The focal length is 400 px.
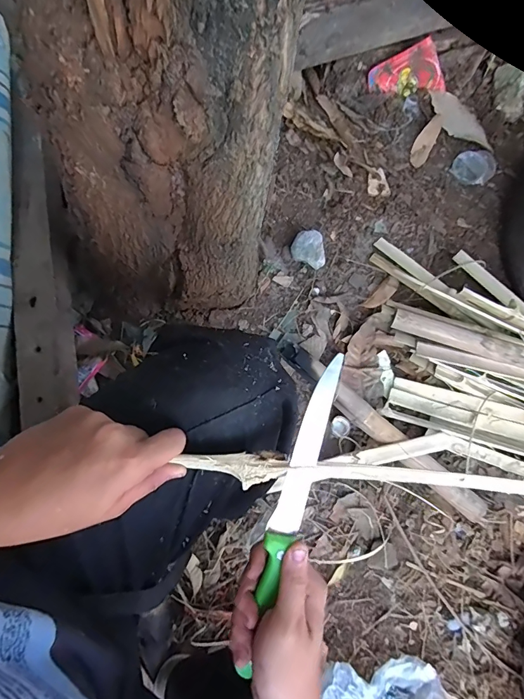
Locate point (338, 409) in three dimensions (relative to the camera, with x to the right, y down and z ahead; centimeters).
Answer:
(14.7, 11.6, 76.4)

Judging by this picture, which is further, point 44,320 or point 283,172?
point 283,172

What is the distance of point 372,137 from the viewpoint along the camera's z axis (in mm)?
941

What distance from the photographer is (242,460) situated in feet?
0.97

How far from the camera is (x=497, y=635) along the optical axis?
0.67 metres

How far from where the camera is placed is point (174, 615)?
686 mm

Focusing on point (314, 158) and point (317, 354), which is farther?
point (314, 158)

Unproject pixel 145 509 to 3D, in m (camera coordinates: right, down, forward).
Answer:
(-0.094, 0.129, 0.320)

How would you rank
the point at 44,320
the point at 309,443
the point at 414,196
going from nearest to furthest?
the point at 309,443
the point at 44,320
the point at 414,196

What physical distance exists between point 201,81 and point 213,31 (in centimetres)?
3.9

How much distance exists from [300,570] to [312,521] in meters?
0.48

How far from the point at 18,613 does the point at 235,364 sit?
215mm

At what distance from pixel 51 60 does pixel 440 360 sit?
28.12 inches

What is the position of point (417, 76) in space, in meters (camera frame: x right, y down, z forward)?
(0.367, -0.644, 0.942)

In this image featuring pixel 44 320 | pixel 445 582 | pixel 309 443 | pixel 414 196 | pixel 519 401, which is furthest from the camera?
pixel 414 196

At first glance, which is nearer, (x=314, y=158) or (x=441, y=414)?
(x=441, y=414)

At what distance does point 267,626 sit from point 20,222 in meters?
0.66

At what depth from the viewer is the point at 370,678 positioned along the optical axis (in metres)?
0.67

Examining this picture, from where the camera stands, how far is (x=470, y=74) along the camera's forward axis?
3.167ft

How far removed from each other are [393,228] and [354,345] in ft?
0.98

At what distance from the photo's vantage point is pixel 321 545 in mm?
725

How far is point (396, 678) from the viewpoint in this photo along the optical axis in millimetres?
665

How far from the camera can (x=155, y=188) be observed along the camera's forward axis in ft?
1.60
